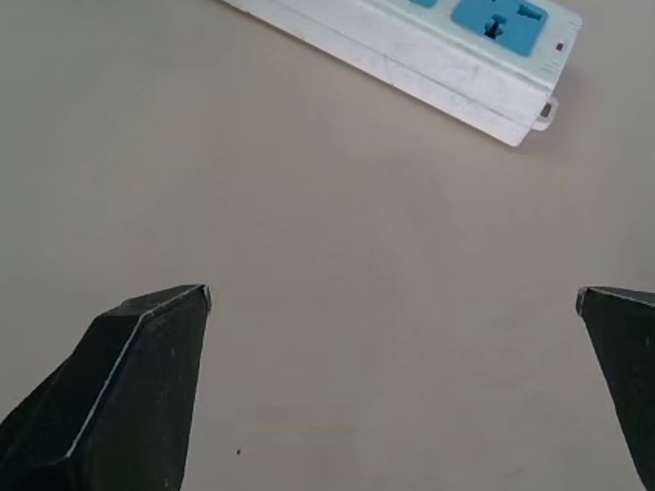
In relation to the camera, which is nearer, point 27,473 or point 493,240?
point 27,473

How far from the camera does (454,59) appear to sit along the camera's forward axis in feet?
0.776

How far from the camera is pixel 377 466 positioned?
18.3 centimetres

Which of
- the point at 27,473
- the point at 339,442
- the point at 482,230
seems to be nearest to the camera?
the point at 27,473

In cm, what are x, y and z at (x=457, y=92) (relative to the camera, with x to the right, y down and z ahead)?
(5.3, -6.3, 24.8)

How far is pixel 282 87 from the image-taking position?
0.257 metres

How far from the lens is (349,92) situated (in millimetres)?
263

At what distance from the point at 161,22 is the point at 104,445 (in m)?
0.235

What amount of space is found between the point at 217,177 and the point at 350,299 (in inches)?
2.65

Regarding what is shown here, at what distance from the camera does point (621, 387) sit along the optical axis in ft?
0.293

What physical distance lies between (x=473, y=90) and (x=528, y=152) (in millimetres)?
43

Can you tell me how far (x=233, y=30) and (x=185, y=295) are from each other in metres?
0.202

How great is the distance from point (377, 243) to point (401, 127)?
61 mm

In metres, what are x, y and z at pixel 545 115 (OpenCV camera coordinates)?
(0.100, -0.059, 0.275)

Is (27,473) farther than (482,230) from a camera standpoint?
No

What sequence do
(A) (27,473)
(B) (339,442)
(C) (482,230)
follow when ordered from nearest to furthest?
(A) (27,473)
(B) (339,442)
(C) (482,230)

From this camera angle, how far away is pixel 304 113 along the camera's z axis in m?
0.252

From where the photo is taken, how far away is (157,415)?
0.253 feet

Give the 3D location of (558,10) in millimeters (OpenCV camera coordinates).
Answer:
(99, -101, 256)

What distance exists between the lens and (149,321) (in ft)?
0.255

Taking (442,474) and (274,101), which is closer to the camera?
(442,474)

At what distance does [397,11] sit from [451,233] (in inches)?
3.48

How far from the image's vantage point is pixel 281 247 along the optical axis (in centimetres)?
21.6
